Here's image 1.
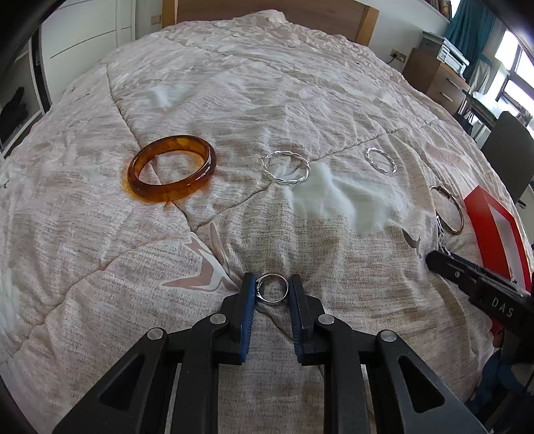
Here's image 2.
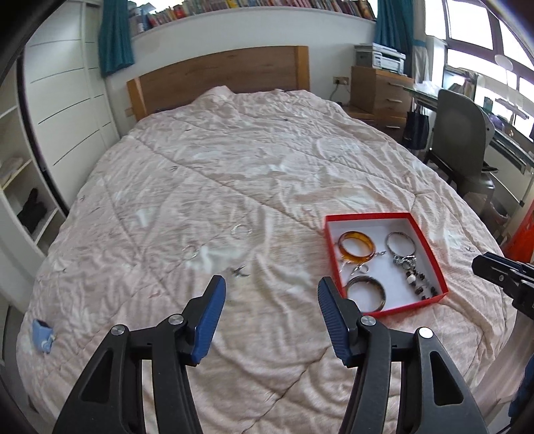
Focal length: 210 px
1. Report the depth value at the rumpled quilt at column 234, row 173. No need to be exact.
23 inches
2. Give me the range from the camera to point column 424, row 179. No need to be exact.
20 inches
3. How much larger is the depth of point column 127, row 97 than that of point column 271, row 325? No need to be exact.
37 inches
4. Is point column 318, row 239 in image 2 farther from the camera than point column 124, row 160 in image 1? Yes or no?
yes
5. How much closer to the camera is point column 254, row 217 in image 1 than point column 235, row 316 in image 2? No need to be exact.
6 inches
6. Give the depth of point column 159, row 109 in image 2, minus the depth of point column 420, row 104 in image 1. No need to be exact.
34 inches
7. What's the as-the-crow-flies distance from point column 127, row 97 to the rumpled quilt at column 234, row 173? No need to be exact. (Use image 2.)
66 inches
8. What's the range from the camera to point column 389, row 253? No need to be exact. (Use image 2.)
14 inches
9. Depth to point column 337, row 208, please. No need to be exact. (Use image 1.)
6 inches
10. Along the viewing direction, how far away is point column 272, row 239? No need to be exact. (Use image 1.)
5 inches
